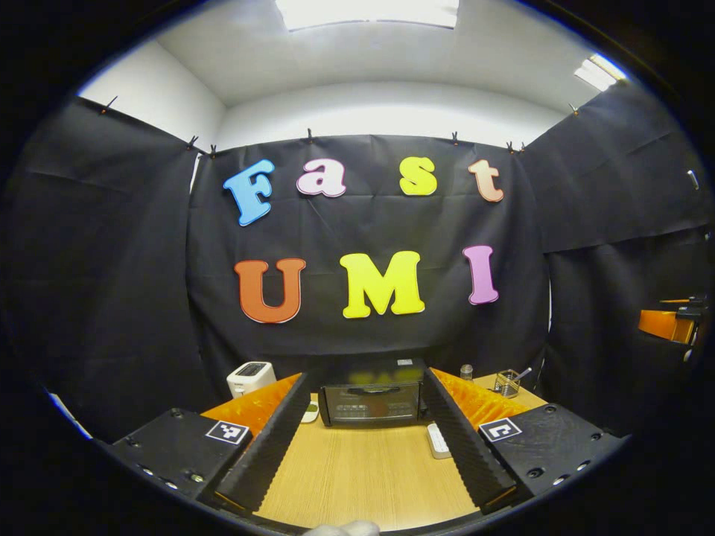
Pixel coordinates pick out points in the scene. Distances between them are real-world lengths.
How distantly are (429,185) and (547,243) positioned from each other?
25.77 inches

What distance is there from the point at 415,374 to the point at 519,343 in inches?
25.00

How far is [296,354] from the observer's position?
847 millimetres

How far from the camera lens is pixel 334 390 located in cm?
53.8

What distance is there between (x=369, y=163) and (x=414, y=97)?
2.276 feet

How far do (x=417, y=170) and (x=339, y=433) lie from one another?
3.873 ft

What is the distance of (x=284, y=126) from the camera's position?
1051mm

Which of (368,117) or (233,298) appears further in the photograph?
(368,117)

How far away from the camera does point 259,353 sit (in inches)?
33.27

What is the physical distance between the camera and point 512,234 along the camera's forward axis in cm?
92.0

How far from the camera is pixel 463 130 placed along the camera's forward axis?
1.003 meters

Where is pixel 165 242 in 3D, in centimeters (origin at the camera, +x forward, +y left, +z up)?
(72.9, 78.1, 12.4)

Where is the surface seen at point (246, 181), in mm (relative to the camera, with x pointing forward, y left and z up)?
(957, 518, 459)

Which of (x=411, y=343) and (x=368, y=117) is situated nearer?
(x=411, y=343)

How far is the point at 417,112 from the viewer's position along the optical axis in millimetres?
1035

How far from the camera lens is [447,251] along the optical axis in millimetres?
919

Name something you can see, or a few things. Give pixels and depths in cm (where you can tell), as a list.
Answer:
- small capped jar (467, 371): 57.8 cm
- pale wooden tabletop (355, 484)
- white remote-like bar (437, 438)
- glass door (372, 400)
- white two-slot toaster (249, 377): 61.9 cm

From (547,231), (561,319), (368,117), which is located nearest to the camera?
(561,319)
